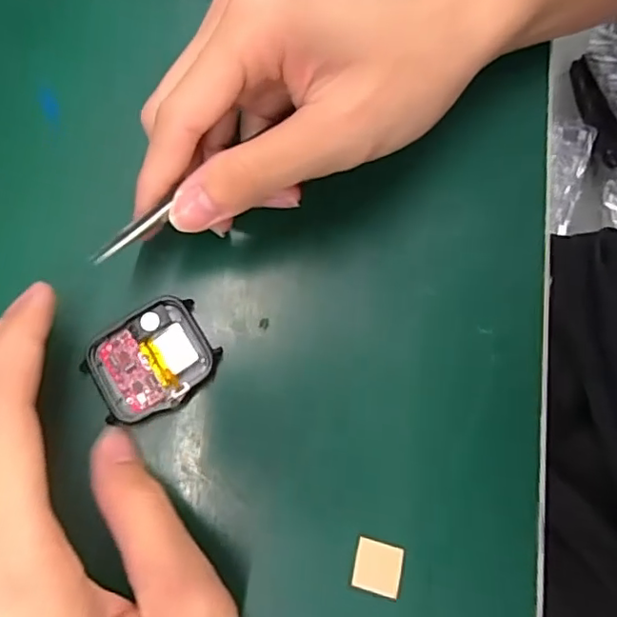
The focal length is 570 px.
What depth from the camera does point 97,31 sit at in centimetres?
27.1

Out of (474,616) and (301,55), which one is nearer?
(301,55)

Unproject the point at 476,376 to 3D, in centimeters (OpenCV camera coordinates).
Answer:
(7.4, 2.7, 28.9)

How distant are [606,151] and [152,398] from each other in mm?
1055

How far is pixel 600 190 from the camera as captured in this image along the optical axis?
3.412 feet

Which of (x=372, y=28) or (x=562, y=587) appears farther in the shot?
(x=562, y=587)

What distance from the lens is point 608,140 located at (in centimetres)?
105.4

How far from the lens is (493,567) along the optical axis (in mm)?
265

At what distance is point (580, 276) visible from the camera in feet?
1.703

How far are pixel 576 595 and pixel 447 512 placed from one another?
144 mm

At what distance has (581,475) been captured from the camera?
0.436m

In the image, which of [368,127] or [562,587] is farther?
[562,587]

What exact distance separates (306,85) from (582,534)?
12.95 inches

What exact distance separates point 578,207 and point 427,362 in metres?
0.874

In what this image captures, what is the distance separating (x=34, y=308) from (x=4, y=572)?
0.076m

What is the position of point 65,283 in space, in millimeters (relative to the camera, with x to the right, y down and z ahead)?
(-128, -15, 284)

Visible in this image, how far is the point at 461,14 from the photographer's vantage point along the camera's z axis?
21.0 centimetres

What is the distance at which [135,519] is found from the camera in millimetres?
184

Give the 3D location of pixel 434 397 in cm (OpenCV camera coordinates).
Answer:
(5.5, 3.7, 28.9)

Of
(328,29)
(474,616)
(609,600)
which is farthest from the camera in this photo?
(609,600)

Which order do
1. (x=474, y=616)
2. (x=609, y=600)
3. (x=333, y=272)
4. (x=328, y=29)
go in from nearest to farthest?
(x=328, y=29)
(x=474, y=616)
(x=333, y=272)
(x=609, y=600)

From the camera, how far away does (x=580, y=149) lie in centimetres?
103.8
